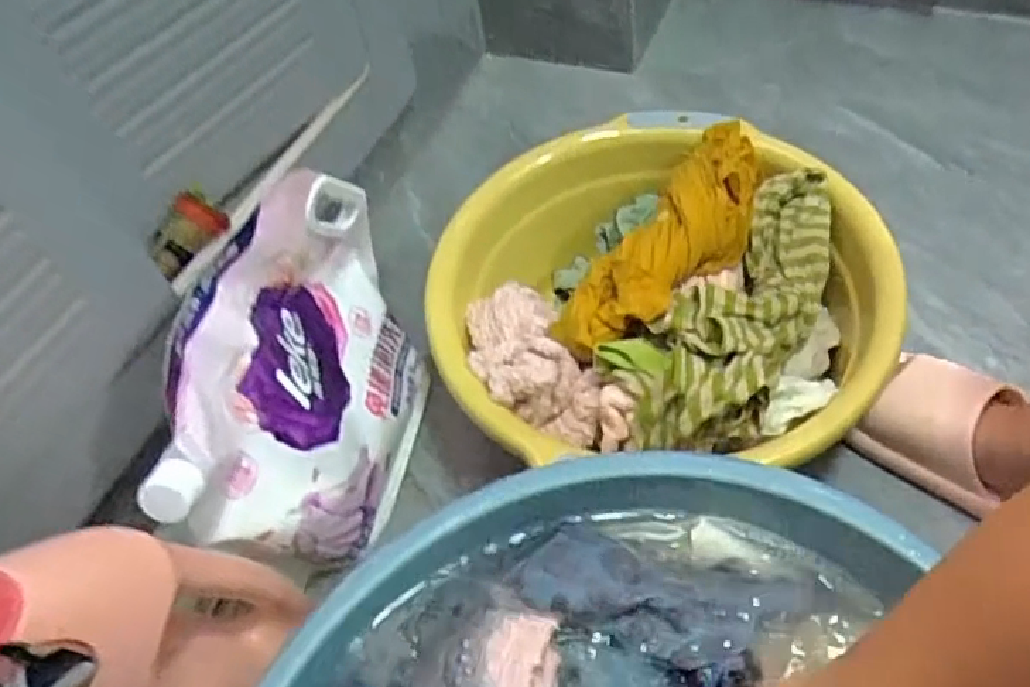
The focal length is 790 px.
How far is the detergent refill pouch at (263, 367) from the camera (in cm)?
59.3
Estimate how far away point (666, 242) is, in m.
0.60
